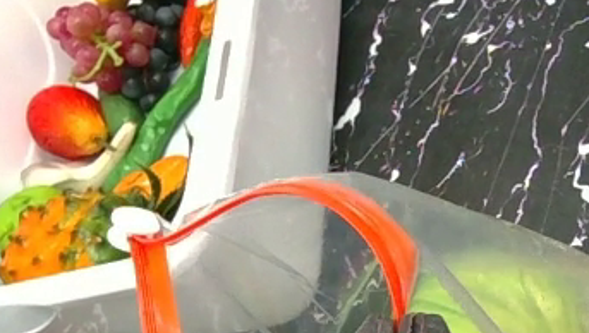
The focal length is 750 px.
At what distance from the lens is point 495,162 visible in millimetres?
442

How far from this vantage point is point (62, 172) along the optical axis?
2.018 feet

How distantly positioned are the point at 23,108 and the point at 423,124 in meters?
0.344

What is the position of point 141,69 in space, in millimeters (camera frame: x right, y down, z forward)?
(-117, -75, 634)

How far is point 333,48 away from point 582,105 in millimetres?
188

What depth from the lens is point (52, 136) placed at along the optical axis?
2.027 ft

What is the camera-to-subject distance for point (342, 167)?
50.8cm

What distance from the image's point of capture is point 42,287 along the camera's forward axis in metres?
0.377

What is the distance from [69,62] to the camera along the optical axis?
2.286 ft

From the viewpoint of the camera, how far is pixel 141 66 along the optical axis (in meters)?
0.630

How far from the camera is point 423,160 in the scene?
0.473 metres

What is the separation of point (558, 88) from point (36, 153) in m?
0.420

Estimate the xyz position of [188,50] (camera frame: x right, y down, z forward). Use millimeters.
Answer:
(-80, -90, 630)

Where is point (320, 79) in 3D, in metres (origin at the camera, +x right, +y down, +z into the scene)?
(0.019, -0.056, 0.502)

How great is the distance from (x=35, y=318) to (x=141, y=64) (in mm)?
272

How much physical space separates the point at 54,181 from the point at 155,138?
0.274 ft

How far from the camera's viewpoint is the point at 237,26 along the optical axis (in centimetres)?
39.5
